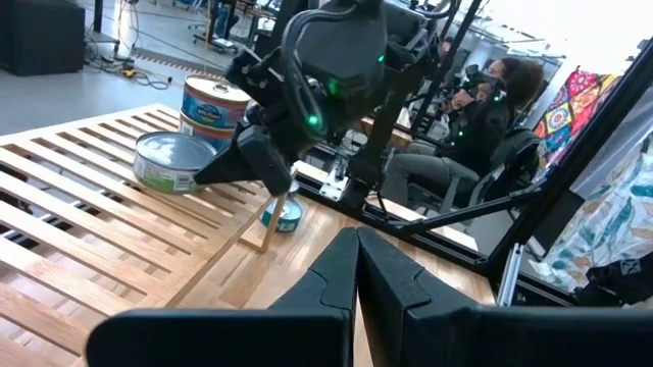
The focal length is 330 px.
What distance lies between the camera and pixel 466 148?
220.1 cm

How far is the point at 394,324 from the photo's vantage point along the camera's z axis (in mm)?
65

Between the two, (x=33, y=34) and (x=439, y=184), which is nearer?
(x=439, y=184)

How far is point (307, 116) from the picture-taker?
28.4 cm

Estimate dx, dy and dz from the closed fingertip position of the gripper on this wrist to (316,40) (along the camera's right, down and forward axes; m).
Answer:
(-0.019, -0.127, 0.134)

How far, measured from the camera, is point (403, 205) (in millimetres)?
2235

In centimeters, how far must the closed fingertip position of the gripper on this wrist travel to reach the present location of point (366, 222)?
70.3

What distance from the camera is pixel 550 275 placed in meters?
3.024

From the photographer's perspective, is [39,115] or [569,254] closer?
[39,115]

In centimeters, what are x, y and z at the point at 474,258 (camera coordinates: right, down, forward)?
(35.9, 17.6, 80.5)

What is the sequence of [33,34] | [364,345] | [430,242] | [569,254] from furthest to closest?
[569,254] > [33,34] > [430,242] > [364,345]

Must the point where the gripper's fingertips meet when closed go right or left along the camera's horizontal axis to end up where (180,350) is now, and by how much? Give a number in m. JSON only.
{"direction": "left", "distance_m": 0.026}

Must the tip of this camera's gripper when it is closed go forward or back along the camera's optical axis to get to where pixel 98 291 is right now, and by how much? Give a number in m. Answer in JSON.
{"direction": "forward", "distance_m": 0.117}

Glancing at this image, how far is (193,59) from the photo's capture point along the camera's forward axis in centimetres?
465.6

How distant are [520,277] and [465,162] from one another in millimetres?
1551

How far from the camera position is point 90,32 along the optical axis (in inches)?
145.62

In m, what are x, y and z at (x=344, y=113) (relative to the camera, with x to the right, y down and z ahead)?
(0.015, -0.069, 0.311)

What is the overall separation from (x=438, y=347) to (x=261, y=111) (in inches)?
11.37

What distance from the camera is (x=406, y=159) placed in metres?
2.183

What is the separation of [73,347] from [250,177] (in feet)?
0.626

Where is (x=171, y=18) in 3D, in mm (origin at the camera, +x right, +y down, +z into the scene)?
(-2508, -2689, 5248)

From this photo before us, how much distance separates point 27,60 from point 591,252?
4.877 metres

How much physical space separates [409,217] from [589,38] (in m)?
5.141

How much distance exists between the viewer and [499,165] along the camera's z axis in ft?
7.256

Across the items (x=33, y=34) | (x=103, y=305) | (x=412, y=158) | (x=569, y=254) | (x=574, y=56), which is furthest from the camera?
(x=574, y=56)

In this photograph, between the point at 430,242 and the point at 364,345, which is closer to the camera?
the point at 364,345

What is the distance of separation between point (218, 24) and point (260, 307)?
5704mm
